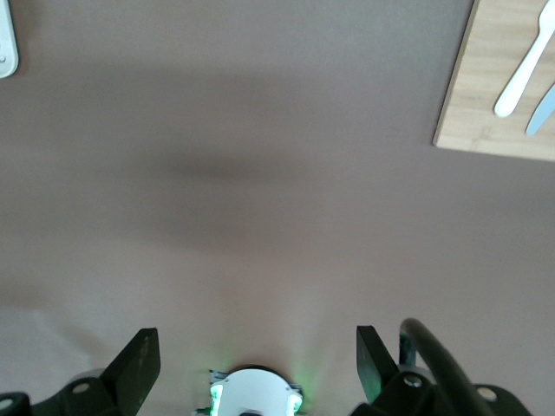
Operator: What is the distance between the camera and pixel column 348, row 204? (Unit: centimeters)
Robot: 50 cm
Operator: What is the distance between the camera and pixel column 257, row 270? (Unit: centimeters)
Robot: 57 cm
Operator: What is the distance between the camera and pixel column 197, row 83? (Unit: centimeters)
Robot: 44 cm
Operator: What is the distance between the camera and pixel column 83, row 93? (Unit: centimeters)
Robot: 46 cm
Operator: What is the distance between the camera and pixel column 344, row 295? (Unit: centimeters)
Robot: 58 cm
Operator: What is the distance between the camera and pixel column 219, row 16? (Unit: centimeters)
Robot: 41 cm
